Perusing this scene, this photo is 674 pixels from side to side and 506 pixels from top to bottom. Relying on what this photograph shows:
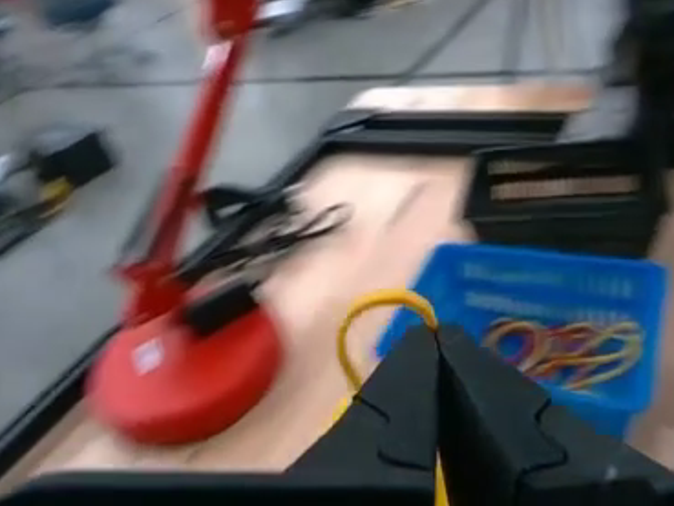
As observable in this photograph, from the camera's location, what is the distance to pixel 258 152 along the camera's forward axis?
9.843ft

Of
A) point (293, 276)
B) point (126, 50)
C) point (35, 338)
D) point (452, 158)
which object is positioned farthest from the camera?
point (126, 50)

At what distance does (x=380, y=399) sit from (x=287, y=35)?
4.974 meters

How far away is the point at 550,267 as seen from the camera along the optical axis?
382 mm

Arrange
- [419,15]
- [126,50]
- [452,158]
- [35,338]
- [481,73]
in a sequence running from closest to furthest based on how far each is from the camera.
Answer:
[452,158], [35,338], [481,73], [419,15], [126,50]

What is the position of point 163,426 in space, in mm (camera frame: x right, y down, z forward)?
(-115, 116, 405)

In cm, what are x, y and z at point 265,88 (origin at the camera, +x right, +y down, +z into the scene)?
(-44.7, -105.0, 380.0)

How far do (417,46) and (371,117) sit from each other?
3.221 meters

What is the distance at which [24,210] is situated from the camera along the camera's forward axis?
305.7 centimetres

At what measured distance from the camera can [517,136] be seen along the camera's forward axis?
620mm

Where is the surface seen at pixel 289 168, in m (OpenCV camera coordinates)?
(-0.053, -0.096, 0.678)

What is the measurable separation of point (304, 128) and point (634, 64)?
2.695 m

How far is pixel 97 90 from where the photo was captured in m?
4.568

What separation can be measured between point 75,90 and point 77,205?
2111 millimetres

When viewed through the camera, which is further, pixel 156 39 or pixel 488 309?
pixel 156 39

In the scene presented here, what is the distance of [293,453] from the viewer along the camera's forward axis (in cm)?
38.3

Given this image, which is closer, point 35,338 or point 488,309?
point 488,309

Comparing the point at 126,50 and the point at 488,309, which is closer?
the point at 488,309

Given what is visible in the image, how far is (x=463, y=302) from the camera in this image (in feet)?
1.422

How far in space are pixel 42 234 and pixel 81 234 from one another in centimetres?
23.8

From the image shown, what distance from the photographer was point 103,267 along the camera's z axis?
242.4cm

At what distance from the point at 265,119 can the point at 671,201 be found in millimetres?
3107

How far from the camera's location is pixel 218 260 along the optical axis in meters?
0.564
